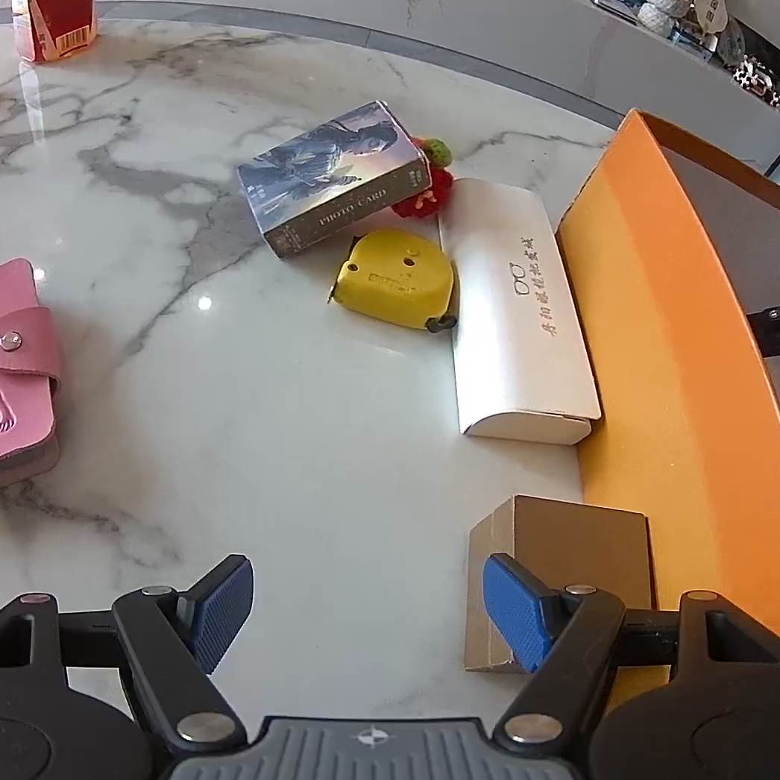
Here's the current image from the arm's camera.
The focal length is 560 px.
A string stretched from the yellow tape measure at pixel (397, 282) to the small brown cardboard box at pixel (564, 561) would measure 145 mm.
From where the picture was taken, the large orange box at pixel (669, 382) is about 195 mm away.
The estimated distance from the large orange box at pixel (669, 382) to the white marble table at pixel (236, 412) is 175 mm.
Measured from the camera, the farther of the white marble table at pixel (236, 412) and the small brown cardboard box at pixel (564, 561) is the white marble table.
